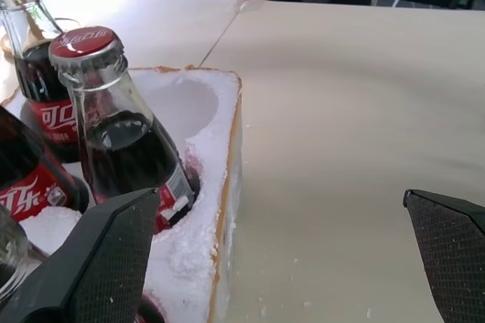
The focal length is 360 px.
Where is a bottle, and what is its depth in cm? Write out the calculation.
Pixel: (128, 151)
Edge pixels: (65, 33), (163, 228)
Apparent size = sqrt((163 - 65)**2 + (228 - 33)**2) = 218 px
Physical size ~ 10.0 cm
Depth = focal length * physical size / apparent size = 360 * 10.0 / 218 = 16.5 cm
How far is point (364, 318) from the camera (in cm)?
23.5
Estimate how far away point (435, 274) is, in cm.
8.8
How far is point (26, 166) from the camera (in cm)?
18.6
